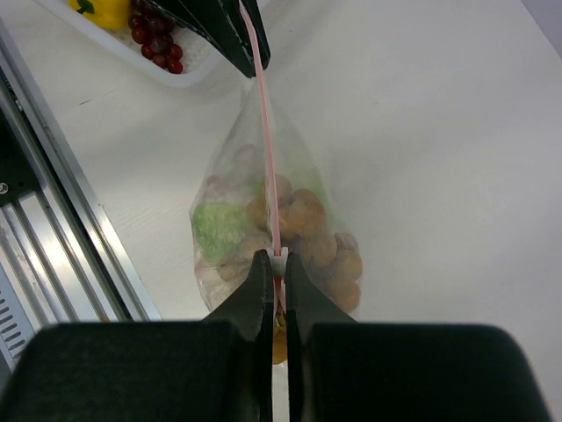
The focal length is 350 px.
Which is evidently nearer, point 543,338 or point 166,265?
point 166,265

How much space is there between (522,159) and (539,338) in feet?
0.828

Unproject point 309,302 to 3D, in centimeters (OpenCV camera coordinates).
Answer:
(0.7, 2.3, 9.0)

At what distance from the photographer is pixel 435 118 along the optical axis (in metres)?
0.495

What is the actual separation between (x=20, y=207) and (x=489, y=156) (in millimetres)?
635

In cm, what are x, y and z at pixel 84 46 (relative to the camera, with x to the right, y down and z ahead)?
(-26.9, -22.7, 45.8)

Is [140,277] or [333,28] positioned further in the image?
[333,28]

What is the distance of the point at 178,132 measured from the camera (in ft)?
1.491

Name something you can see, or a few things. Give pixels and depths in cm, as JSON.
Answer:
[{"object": "small white slider", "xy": [278, 261], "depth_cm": 13.1}]

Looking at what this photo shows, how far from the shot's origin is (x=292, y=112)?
0.474 metres

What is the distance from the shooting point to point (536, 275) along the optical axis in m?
0.478

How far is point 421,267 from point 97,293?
0.417m

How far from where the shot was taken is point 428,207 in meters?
0.476

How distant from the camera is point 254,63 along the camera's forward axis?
0.528 ft

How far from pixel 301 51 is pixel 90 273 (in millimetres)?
409

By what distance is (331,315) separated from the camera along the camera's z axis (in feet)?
0.271

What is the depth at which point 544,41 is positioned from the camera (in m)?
0.529

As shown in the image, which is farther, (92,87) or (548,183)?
(548,183)
